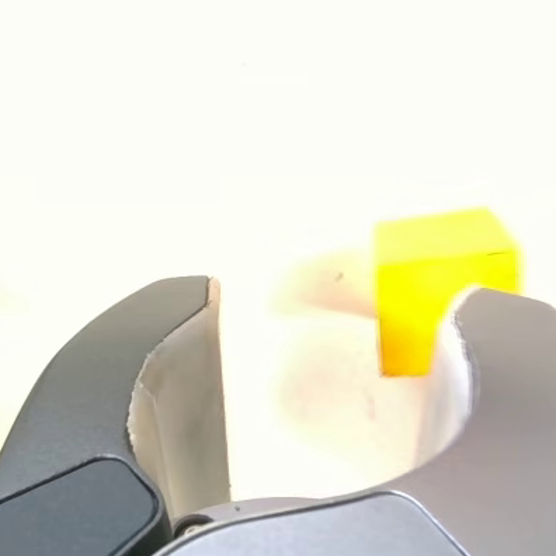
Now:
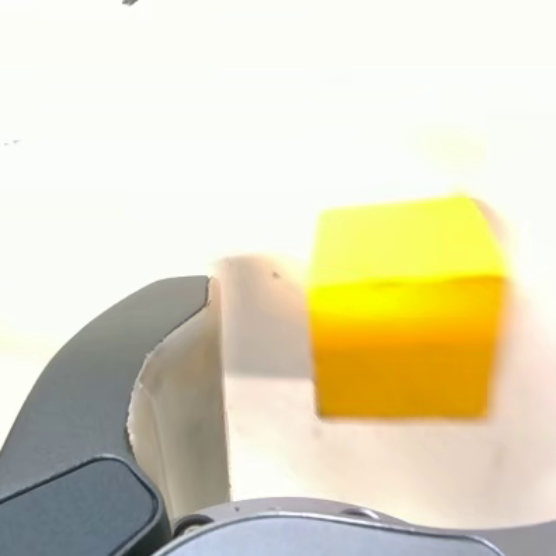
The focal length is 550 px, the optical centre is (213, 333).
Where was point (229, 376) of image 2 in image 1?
[298, 367]
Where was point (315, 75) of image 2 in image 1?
[369, 125]
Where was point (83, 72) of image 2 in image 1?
[198, 128]
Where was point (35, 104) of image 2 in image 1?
[159, 152]
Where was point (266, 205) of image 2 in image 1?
[331, 222]
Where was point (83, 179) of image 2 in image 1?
[191, 206]
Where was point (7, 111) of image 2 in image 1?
[137, 158]
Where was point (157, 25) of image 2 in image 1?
[256, 94]
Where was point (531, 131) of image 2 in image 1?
[530, 160]
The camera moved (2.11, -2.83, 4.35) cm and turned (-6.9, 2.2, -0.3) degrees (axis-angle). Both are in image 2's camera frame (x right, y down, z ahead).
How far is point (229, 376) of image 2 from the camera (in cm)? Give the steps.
Same point in image 1: (298, 367)
Lens distortion: small
With the camera's turn undone = (298, 367) rotated by (6.9, -2.2, 0.3) degrees = (276, 301)
Disparity in y = 301 − 376 = -75 px
Pixels from centre = 301 − 333 = -32 px
Depth = (focal length × move down − pixels from centre × move ahead) / disparity = (550 × (-2.83) − (-32) × 4.35) / (-75) = (-1556.5 − (-139.2)) / (-75) = -1417.3 / (-75) = 18.9 cm
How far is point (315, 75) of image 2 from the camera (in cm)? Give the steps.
Same point in image 1: (369, 125)
Lens distortion: small
With the camera's turn undone = (369, 125) rotated by (6.9, -2.2, 0.3) degrees = (356, 49)
Disparity in x = 356 − 315 = 41 px
Pixels from centre = 356 − 213 = 143 px
Depth = (focal length × move right − pixels from centre × move ahead) / disparity = (550 × 2.11 − 143 × 4.35) / 41 = (1160.5 − 622.05) / 41 = 538.45 / 41 = 13.1 cm
